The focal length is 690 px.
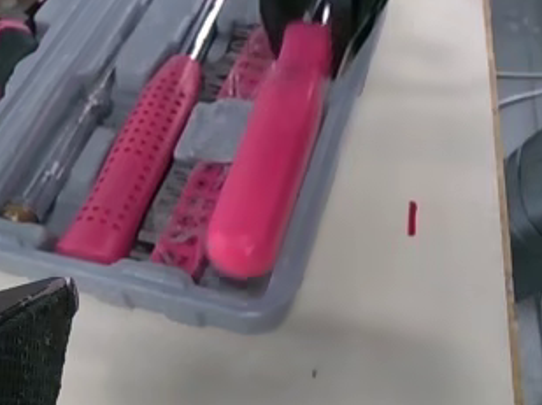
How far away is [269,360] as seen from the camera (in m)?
0.218

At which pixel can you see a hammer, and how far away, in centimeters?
(144, 144), 24.9 centimeters

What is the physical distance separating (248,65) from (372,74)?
60 millimetres

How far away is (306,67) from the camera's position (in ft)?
0.757

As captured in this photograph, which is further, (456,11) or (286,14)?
(456,11)

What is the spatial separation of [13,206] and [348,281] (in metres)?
0.118

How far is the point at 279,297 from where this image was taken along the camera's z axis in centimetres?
20.9

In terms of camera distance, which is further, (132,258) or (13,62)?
(13,62)

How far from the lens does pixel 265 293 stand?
20.8cm

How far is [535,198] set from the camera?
442mm

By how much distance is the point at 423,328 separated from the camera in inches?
8.97

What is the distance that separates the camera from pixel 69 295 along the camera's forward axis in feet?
0.324

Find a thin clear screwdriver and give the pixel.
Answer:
[64, 151]

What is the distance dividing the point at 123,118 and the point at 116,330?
0.091 m

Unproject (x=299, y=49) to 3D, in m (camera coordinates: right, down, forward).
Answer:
(0.009, -0.050, 0.231)

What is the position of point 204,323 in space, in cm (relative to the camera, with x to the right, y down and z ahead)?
(-2.1, 3.8, 21.7)

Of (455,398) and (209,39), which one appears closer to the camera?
(455,398)

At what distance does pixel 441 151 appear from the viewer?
28.0 centimetres

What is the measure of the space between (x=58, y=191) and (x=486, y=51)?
200mm
